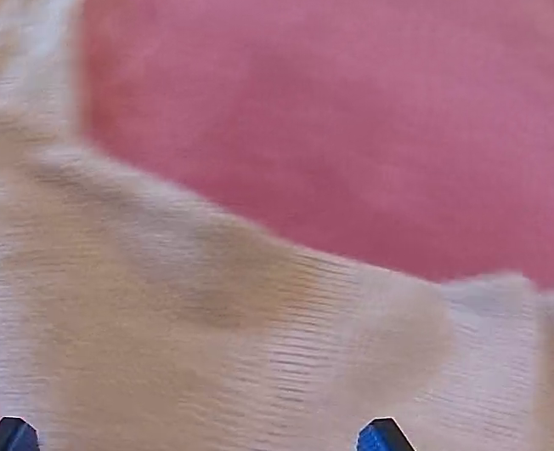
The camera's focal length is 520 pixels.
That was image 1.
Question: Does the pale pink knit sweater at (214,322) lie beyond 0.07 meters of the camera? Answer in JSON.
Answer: {"value": true}

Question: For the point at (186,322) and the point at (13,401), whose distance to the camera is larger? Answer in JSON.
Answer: {"value": "point at (186,322)"}

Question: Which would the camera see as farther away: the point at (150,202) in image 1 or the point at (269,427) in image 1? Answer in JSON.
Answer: {"value": "point at (150,202) in image 1"}

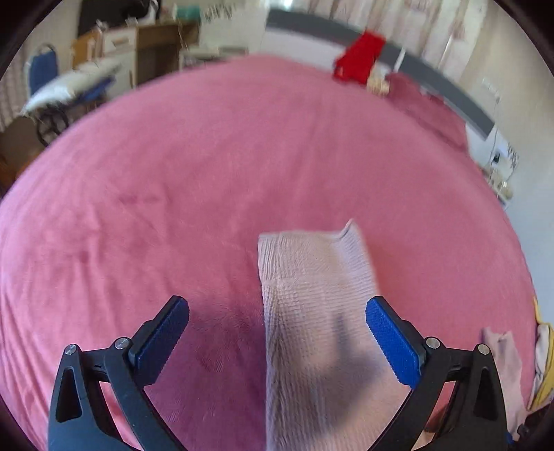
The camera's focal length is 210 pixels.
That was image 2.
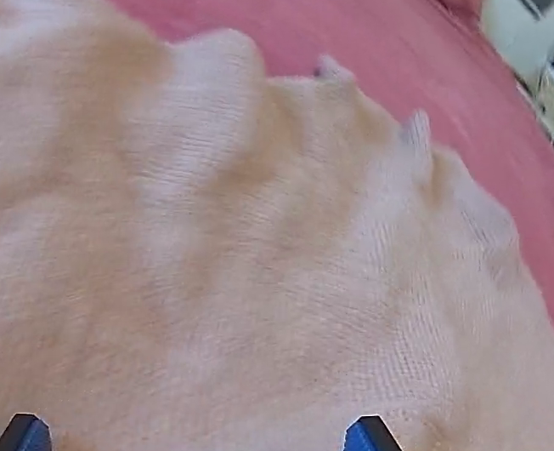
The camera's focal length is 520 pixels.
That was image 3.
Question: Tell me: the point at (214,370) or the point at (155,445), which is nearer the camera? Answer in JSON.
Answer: {"value": "point at (155,445)"}

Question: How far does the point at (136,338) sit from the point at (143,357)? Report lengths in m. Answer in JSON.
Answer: {"value_m": 0.005}

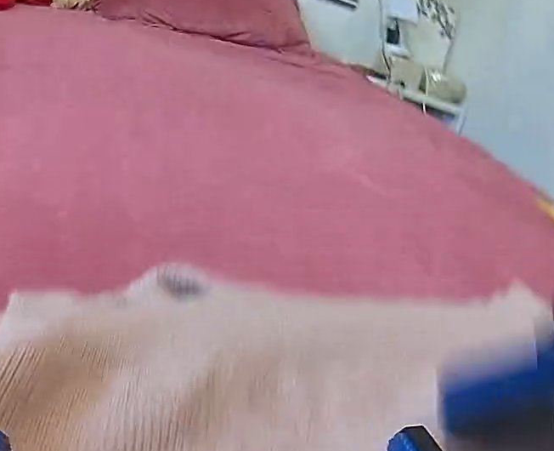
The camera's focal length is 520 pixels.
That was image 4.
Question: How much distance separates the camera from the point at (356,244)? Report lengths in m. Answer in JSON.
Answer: {"value_m": 0.428}

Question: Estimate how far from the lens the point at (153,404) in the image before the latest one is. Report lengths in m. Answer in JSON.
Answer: {"value_m": 0.113}

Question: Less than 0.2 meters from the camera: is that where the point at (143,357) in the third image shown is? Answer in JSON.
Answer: {"value": true}

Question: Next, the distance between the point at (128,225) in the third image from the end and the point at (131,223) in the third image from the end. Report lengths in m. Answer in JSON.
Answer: {"value_m": 0.004}

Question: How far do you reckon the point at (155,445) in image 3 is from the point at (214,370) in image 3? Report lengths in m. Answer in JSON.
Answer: {"value_m": 0.027}

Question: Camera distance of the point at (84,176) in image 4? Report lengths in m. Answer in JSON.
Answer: {"value_m": 0.390}

